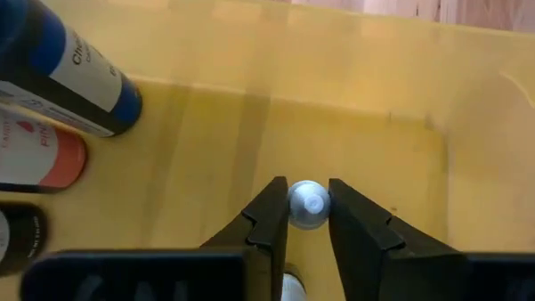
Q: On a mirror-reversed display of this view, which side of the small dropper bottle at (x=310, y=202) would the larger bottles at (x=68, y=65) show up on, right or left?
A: right
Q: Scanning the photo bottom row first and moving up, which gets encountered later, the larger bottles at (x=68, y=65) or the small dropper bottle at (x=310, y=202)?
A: the larger bottles
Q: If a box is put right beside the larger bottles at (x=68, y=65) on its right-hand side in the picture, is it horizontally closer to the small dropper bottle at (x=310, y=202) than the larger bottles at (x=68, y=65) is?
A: yes
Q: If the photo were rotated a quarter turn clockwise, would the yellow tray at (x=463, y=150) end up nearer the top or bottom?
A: bottom
